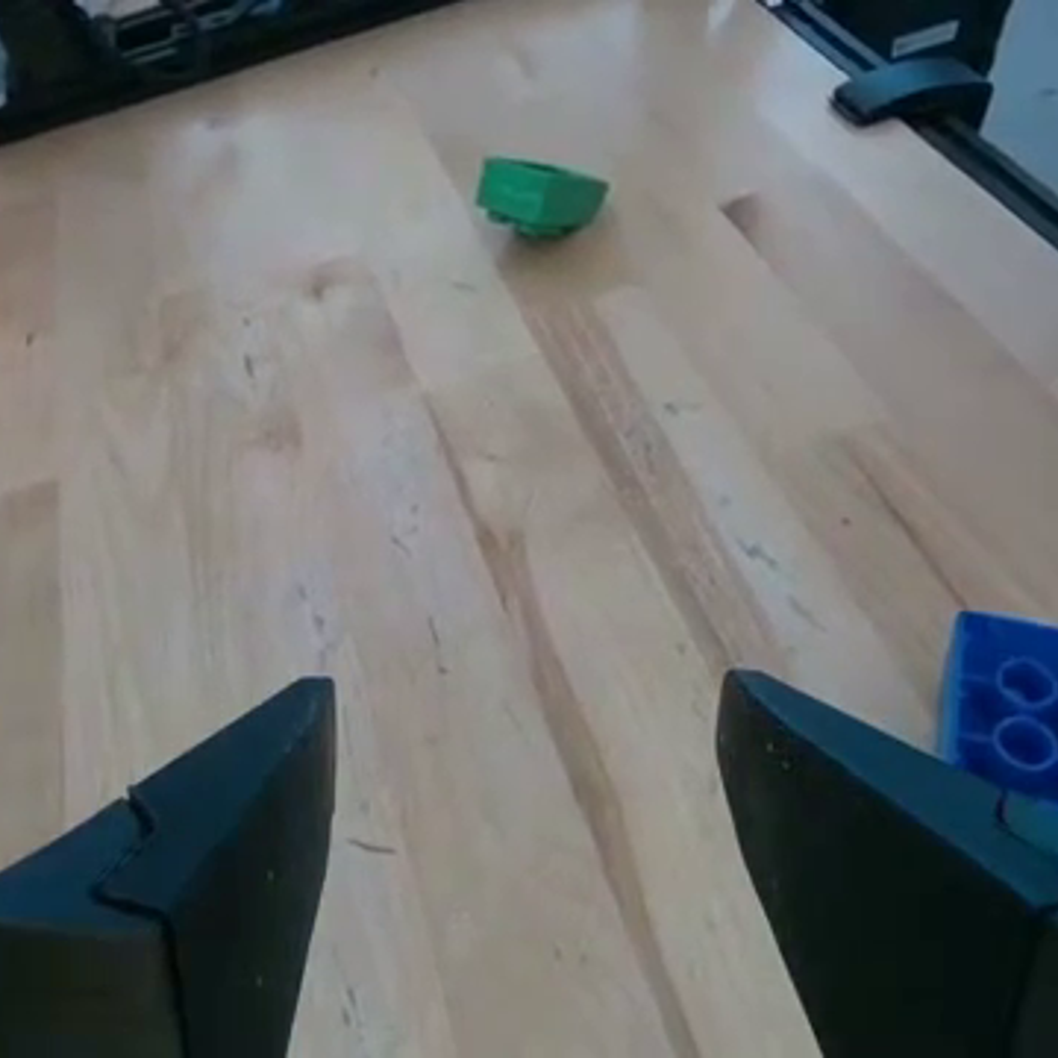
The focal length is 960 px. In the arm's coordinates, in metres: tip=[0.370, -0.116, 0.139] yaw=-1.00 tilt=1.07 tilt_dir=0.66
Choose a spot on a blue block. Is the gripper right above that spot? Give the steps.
Blue block: pixel (1024, 736)
Where the gripper would land: (581, 1030)
Offset right in the picture ≈ 0.108 m
Offset up in the picture ≈ 0.051 m
Picture right, in the arm's axes = (cos(yaw), sin(yaw)) = (cos(-1.00), sin(-1.00)) = (0.540, -0.841)
Picture up, in the arm's axes = (-sin(yaw), cos(yaw)) = (0.841, 0.540)
Move = offset right × picture right + offset up × picture up = 0.108 × (0.540, -0.841) + 0.051 × (0.841, 0.540) = (0.101, -0.063) m
New position = tip + move = (0.370, -0.116) + (0.101, -0.063) = (0.471, -0.179) m
Length of the move = √(0.101² + (-0.063)²) = 0.119 m
Lined up (within 0.02 m)? 0.119 ≥ 0.02, so no
